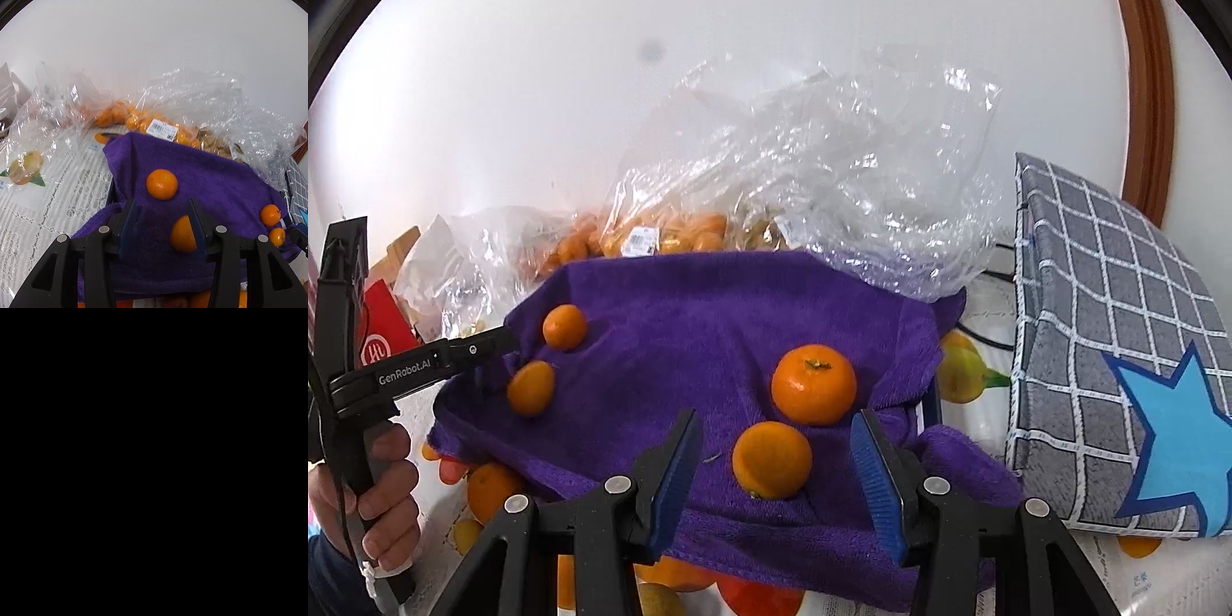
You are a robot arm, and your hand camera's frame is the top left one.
For the spot at 165,140 versus the spot at 247,154, the deeper object is the spot at 247,154.
The spot at 281,215 appears at a camera distance of 0.187 m.
The depth of the orange seen at 182,234 is 0.120 m.
The distance from the camera to the purple towel seen at 212,180 is 0.246 m.
The camera's distance to the spot at 41,198 comes out to 0.129 m.
From the lens, the spot at 151,71 is about 0.326 m away.
